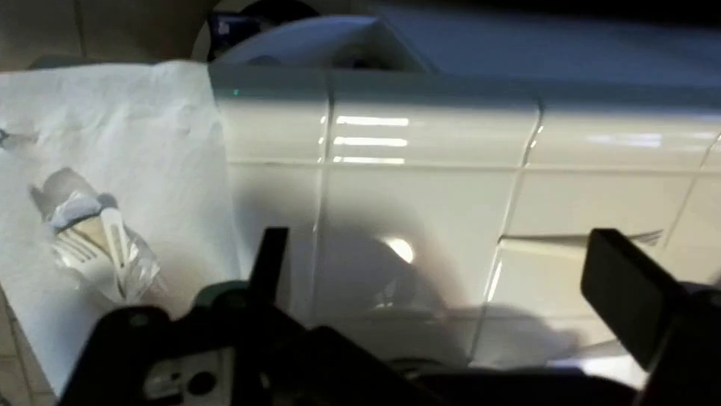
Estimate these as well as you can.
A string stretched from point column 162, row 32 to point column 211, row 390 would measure 122 centimetres.
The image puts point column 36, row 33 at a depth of 115 centimetres.
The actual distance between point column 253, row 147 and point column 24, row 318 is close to 22 centimetres.
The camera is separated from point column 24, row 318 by 40 centimetres.
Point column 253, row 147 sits 37 centimetres from the camera.
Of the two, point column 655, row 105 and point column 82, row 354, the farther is point column 655, row 105.
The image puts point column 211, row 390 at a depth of 12 centimetres.
